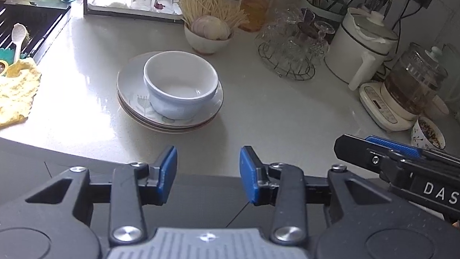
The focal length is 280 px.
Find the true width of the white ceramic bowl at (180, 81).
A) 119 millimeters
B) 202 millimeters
A
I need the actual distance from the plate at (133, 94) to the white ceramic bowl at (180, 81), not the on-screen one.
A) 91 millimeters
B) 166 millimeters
A
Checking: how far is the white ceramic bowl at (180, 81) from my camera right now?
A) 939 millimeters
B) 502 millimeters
B
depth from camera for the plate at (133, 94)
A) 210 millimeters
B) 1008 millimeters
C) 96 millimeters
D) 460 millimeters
D
